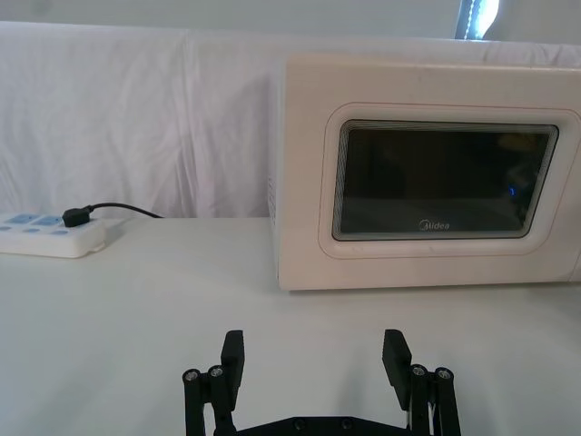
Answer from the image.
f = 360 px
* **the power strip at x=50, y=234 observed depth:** 47.4 cm
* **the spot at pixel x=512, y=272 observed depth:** 41.5 cm
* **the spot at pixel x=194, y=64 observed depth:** 59.5 cm
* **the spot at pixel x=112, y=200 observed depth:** 65.2 cm
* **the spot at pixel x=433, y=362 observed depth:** 31.2 cm
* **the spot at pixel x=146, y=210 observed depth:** 66.4 cm
